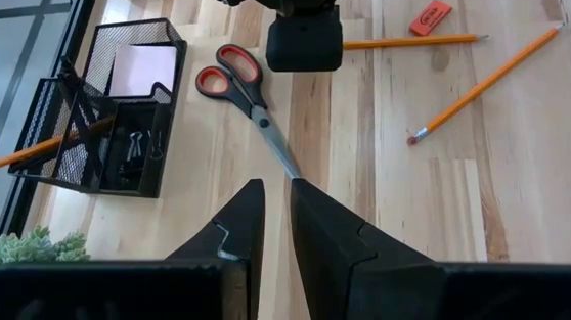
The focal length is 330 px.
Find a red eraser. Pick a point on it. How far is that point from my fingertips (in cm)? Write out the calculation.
Where the fingertips would meet: pixel (283, 196), depth ≈ 11.0 cm
Red eraser: pixel (438, 8), depth ≈ 35.9 cm
Forward = object depth − fingertip depth = 35.9 − 11.0 = 24.9 cm
Right of the fingertips ≈ 19.3 cm
Down from the fingertips ≈ -16.1 cm
Distance = √(forward² + right² + down²) = √(24.9² + 19.3² + (-16.1)²) = 35.4 cm
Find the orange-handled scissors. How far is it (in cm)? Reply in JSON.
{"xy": [243, 86], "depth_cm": 38.4}
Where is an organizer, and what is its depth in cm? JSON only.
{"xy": [88, 121], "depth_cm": 35.7}
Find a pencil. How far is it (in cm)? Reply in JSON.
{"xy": [533, 47], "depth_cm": 32.0}
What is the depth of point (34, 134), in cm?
33.3
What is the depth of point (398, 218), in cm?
30.6
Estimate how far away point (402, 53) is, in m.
0.357
